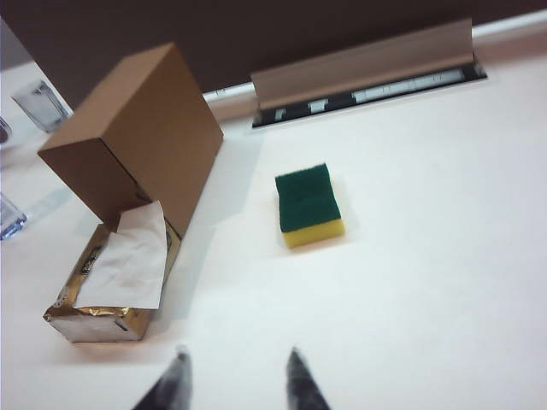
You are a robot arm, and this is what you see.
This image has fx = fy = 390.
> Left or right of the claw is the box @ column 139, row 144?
left
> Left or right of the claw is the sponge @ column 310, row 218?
right
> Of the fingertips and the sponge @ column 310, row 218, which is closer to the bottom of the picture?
the fingertips
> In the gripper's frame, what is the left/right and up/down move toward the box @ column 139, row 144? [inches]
6.4 inches left, 3.9 inches down
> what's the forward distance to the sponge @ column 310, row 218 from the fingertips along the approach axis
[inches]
11.9 inches
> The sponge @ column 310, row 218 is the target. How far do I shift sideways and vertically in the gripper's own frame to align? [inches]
1.5 inches right, 6.3 inches down
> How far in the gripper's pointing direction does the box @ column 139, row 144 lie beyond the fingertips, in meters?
0.363 meters
